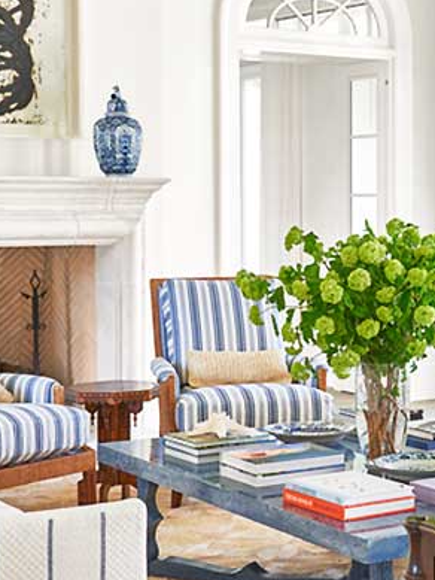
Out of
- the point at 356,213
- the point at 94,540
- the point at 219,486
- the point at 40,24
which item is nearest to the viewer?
the point at 94,540

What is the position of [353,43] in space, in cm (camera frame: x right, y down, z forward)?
(76, -136, 765)

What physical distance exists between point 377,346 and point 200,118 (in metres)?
3.40

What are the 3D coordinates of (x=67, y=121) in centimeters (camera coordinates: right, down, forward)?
(-73, -82, 676)

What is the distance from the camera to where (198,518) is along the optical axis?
5393 millimetres

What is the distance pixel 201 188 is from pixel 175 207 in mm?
187

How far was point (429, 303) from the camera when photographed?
13.0 ft

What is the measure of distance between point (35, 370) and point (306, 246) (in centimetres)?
363

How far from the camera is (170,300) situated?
6.03m

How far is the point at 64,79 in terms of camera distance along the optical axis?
675 cm

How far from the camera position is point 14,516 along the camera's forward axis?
263 centimetres

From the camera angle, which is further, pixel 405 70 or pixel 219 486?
pixel 405 70

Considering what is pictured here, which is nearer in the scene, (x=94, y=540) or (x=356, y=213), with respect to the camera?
(x=94, y=540)

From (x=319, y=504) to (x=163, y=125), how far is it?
387 cm

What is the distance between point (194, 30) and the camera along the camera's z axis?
7.14 m

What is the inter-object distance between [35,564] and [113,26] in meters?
4.68

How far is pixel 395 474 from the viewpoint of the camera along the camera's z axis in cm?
381

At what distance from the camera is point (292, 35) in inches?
294

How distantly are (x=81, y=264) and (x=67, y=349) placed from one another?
1.55 ft

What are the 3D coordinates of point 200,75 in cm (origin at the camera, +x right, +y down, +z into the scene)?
(-9, -112, 718)

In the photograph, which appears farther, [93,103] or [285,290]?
[93,103]

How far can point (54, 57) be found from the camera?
672 cm

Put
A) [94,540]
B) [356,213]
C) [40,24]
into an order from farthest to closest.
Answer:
[356,213]
[40,24]
[94,540]
